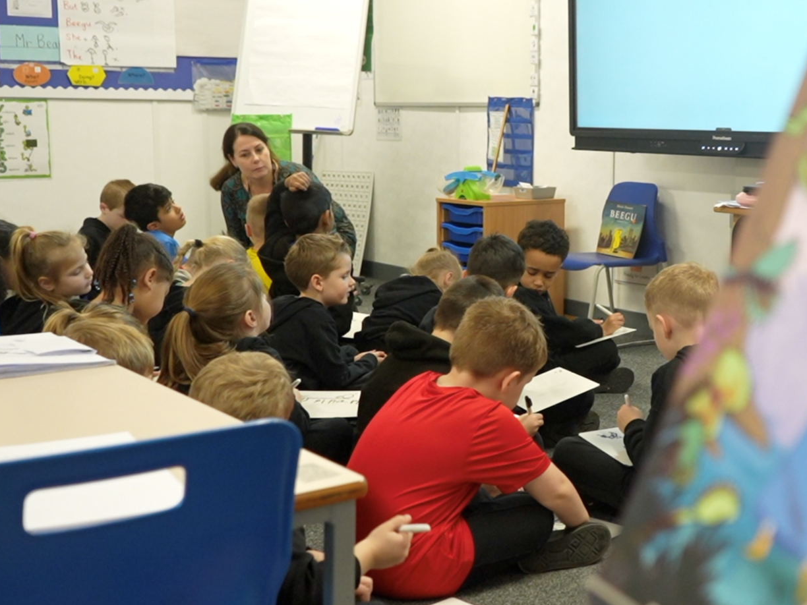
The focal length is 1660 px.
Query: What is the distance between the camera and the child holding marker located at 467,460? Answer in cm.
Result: 308.4 cm.
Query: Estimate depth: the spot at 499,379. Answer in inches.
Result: 125.3 in.
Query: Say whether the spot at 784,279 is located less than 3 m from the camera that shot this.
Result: Yes.
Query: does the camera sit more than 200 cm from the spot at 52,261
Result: Yes.
